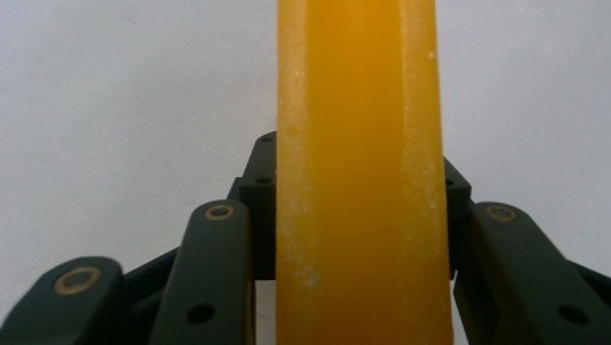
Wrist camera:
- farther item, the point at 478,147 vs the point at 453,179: the point at 478,147
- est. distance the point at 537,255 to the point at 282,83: 6.1 cm
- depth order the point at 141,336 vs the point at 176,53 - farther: the point at 176,53
